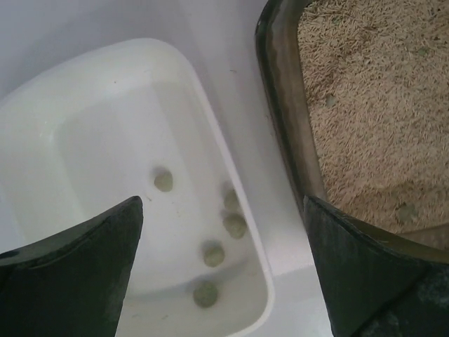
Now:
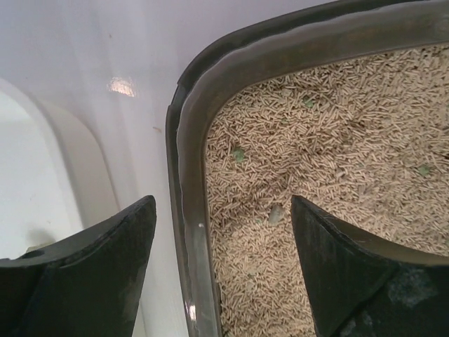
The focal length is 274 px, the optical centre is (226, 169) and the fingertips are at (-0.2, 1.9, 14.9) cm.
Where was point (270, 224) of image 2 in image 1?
[327, 108]
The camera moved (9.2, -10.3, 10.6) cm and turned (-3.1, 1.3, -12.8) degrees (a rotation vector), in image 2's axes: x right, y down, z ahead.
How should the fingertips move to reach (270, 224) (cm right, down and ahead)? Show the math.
Same point in image 1: (327, 108)
Lens distortion: small
Without the rotation = (327, 108) rotated by (3.1, -1.3, 12.8) degrees = (334, 116)
Parallax in y = 116 - 224 = -108 px
Pixels from centre = 116 - 169 = -53 px
Depth = (focal length * move down - pixels from centre * move ahead) / parallax = (274 * (-10.3) - (-53) * 10.6) / (-108) = (-2822.2 - (-561.8)) / (-108) = -2260.4 / (-108) = 20.9 cm
Right of the camera = (x - centre x) * depth / focal length = (270 - 226) * 20.9 / 274 = 3.4 cm
Down from the camera = (y - centre y) * depth / focal length = (224 - 169) * 20.9 / 274 = 4.2 cm
From the fingertips = (right, down, depth) - fingertips = (3.4, 4.2, 20.9) - (-0.2, 1.9, 14.9) = (3.6, 2.3, 6.0) cm
If I closed now, would that point be between the fingertips? no
